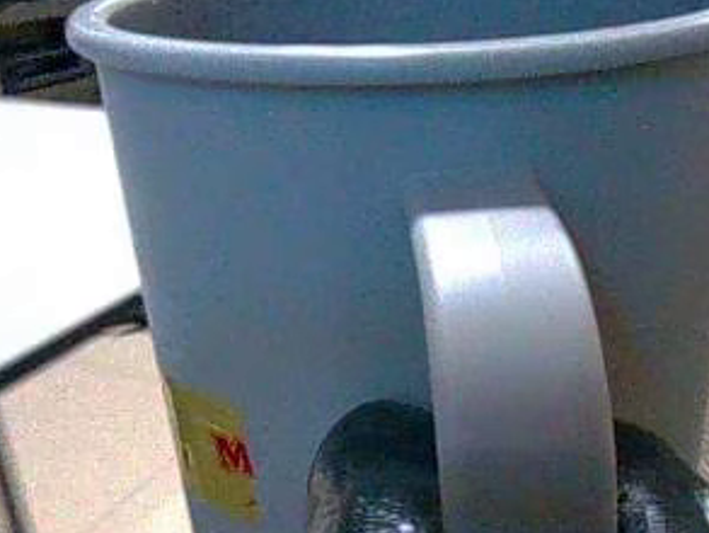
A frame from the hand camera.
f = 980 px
[request] If you measured from the camera, how much farther would the spot at pixel x=146, y=25 be than the spot at pixel x=248, y=282? (in m) Reply in plain English.
[reply] Depth difference is 0.029 m.
[request] If you measured from the camera, how much farther would the spot at pixel x=124, y=163 be than the spot at pixel x=240, y=134? (in m) Reply in plain English.
[reply] Depth difference is 0.022 m.
[request] What depth does the camera see the spot at pixel x=598, y=78 at? (in m) Reply in plain English.
[reply] About 0.086 m.
[request] Need depth of the spot at pixel x=482, y=64 from the camera. (in m) Reply in plain English.
[reply] I'd say 0.082 m.
[request] i need the depth for the spot at pixel x=274, y=226
(in m) Reply in plain English.
[reply] About 0.095 m from the camera.
